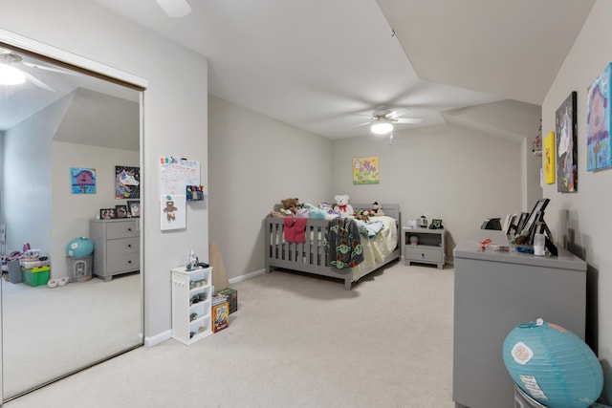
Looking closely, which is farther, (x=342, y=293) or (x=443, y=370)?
(x=342, y=293)

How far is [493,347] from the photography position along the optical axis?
4.59 ft

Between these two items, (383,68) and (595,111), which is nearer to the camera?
(595,111)

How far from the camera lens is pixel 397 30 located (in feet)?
6.70

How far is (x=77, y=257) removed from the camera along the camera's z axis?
2.05 metres

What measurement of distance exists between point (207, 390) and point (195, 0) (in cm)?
247

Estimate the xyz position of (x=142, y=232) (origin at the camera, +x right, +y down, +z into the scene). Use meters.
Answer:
(-1.28, 0.23, 2.19)

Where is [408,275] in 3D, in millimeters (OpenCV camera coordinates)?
(1553, 1083, 4211)

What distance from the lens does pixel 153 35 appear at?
2197mm

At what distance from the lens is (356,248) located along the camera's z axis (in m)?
3.48

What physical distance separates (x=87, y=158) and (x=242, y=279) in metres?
2.47

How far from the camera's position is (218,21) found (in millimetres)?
2068

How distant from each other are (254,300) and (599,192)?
292 centimetres

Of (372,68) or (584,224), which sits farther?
(372,68)

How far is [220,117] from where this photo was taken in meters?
3.65

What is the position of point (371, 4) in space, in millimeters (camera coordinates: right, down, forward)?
(438, -1335, 1862)

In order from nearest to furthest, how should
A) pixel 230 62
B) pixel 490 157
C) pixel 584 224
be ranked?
pixel 584 224 → pixel 230 62 → pixel 490 157

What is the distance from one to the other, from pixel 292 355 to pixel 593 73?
7.64ft

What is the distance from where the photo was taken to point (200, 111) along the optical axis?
2.54 meters

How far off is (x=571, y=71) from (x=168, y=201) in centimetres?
281

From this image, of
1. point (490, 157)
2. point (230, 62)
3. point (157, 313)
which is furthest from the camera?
point (490, 157)

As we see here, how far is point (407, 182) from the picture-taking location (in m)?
5.31

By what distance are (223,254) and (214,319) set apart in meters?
1.37
